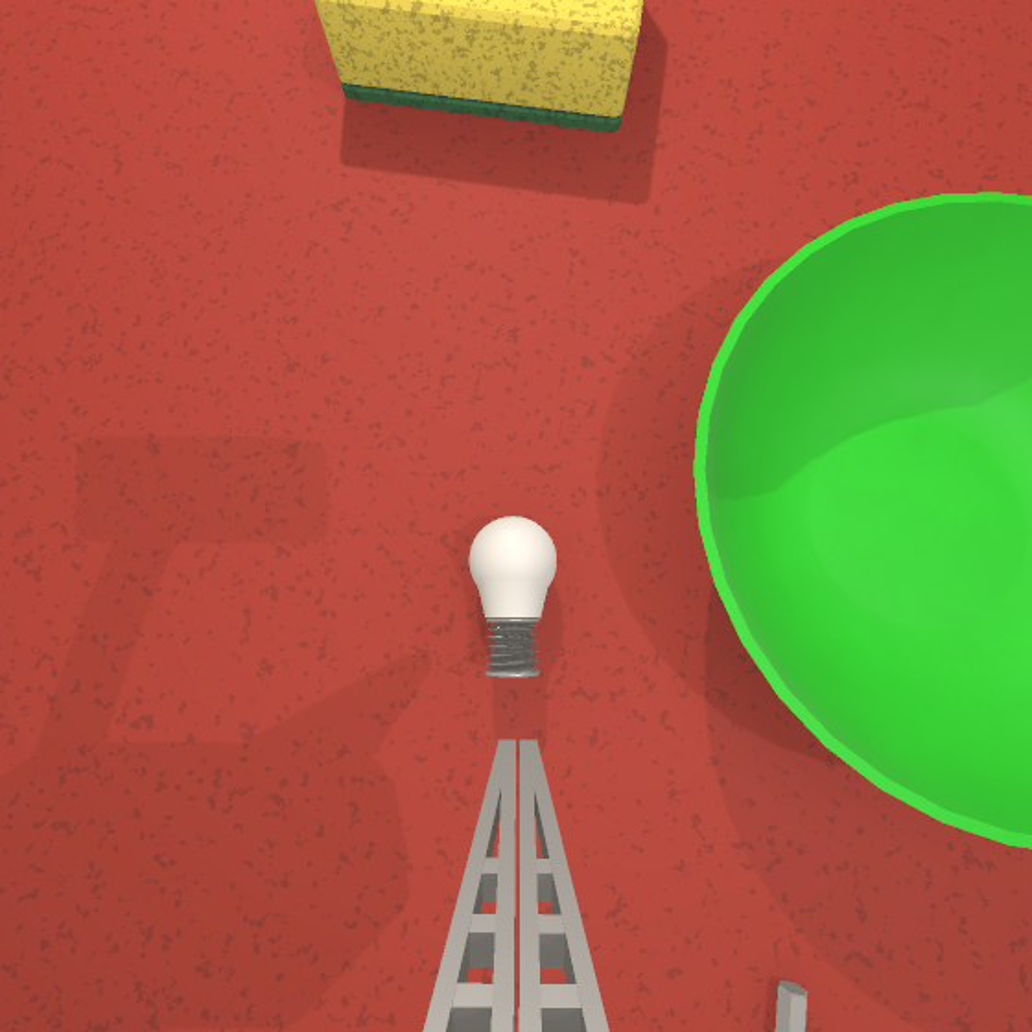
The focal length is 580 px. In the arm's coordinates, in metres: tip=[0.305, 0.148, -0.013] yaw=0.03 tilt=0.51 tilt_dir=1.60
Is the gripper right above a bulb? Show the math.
Bulb: pixel (513, 588)
Going straight down, the gripper lands at: (518, 702)
Gap right in the image ≈ -0.002 m
Gap up in the image ≈ 0.035 m
Image right, in the arm's axes = (cos(yaw), sin(yaw)) = (cos(0.03), sin(0.03)) = (1.000, 0.030)
Image up, in the arm's axes = (-sin(yaw), cos(yaw)) = (-0.030, 1.000)
Move = gap right · image right + gap up · image up = -0.002 · (1.000, 0.030) + 0.035 · (-0.030, 1.000) = (-0.003, 0.035) m
New position = tip + move = (0.305, 0.148) + (-0.003, 0.035) = (0.302, 0.183) m
Distance to move = √((-0.003)² + 0.035²) = 0.035 m
Lined up (within 0.02 m)? 0.035 ≥ 0.02, so no
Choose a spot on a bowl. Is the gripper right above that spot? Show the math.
Bowl: pixel (889, 500)
Going straight down, the gripper lands at: (518, 702)
Gap right in the image ≈ 0.124 m
Gap up in the image ≈ 0.066 m
Image right, in the arm's axes = (cos(yaw), sin(yaw)) = (cos(0.03), sin(0.03)) = (1.000, 0.030)
Image up, in the arm's axes = (-sin(yaw), cos(yaw)) = (-0.030, 1.000)
Move = gap right · image right + gap up · image up = 0.124 · (1.000, 0.030) + 0.066 · (-0.030, 1.000) = (0.122, 0.070) m
New position = tip + move = (0.305, 0.148) + (0.122, 0.070) = (0.427, 0.218) m
Distance to move = √(0.122² + 0.070²) = 0.141 m
Lined up (within 0.02 m)? 0.141 ≥ 0.02, so no
